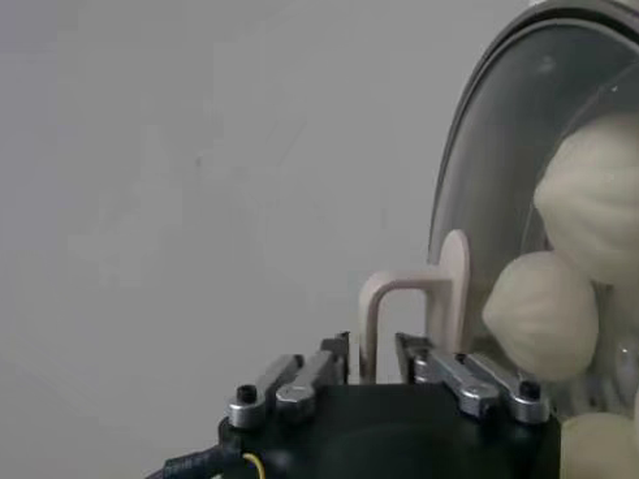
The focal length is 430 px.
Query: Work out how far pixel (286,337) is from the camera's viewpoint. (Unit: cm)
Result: 50.5 cm or so.
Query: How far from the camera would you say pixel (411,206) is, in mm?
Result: Pixel (411,206) sits about 488 mm away.
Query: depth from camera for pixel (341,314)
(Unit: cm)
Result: Pixel (341,314) sits about 50.0 cm away.
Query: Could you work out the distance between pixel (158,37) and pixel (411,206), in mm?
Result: Estimated: 341 mm.
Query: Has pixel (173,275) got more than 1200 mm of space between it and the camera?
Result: nope
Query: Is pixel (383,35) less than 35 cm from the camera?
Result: nope
